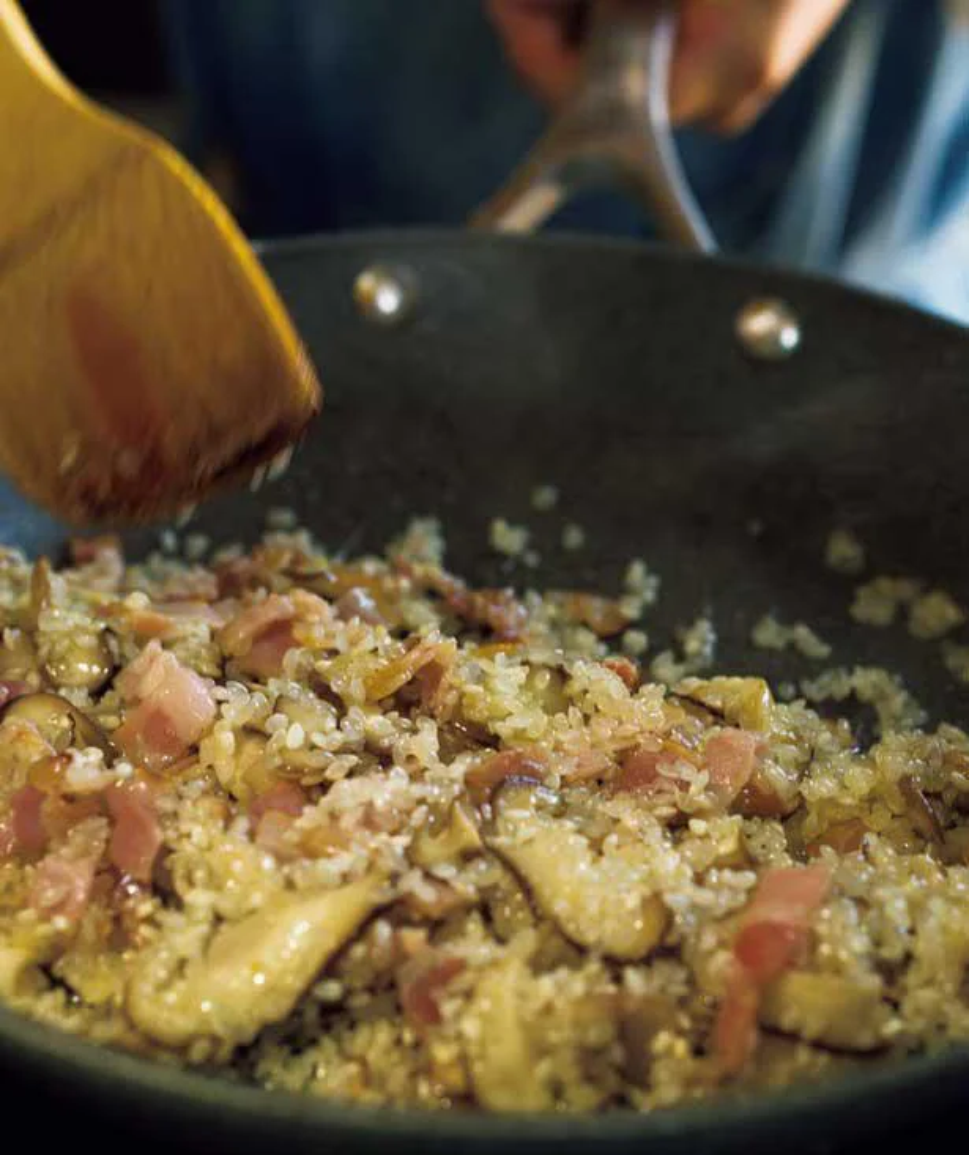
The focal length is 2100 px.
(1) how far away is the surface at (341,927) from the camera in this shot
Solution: 0.341 metres
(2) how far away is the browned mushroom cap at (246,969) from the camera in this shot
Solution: 0.337 metres
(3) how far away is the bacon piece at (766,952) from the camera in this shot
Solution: 0.337 metres
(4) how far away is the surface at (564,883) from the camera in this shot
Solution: 0.349 metres
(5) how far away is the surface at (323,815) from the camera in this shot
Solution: 0.360 metres
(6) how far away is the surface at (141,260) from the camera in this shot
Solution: 0.407 metres
